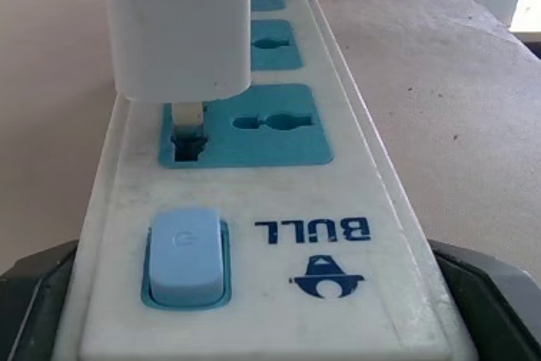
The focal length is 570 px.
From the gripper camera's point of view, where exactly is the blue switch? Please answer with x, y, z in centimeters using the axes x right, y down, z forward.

[-0.1, 0.6, 8.4]

